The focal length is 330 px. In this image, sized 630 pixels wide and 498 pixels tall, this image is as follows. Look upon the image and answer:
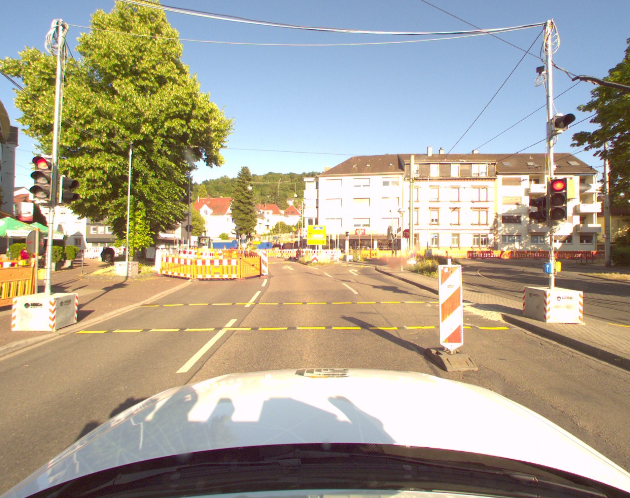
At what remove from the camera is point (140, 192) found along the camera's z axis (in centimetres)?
1633

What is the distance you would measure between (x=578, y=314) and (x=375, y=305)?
4.54m

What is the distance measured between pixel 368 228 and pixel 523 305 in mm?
41738

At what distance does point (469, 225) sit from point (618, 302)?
131 ft

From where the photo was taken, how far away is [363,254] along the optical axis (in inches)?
1666

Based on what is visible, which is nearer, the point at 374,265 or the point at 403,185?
the point at 374,265

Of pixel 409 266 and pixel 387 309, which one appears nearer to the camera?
pixel 387 309

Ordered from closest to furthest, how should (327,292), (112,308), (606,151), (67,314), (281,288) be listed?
(67,314), (112,308), (327,292), (281,288), (606,151)

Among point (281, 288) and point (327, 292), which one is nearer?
point (327, 292)

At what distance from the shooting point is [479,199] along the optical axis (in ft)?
154

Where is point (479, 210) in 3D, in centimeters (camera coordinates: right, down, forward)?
(2369, -543, 4681)

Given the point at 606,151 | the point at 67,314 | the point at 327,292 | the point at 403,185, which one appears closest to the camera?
the point at 67,314

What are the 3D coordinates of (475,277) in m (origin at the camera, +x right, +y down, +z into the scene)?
(8.50, 1.50, 17.23)

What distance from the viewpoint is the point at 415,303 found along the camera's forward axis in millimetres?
8639

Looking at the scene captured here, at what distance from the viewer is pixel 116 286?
12.5 metres

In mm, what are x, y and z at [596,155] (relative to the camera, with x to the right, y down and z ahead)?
(13727, -4514, 15736)

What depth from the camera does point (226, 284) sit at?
1385cm

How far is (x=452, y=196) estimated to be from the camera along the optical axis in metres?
46.9

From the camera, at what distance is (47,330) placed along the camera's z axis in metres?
6.21

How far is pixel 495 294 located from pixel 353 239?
125 feet

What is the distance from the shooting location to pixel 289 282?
14199mm

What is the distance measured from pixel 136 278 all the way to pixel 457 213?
4357 cm

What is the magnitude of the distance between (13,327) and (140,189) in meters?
10.7
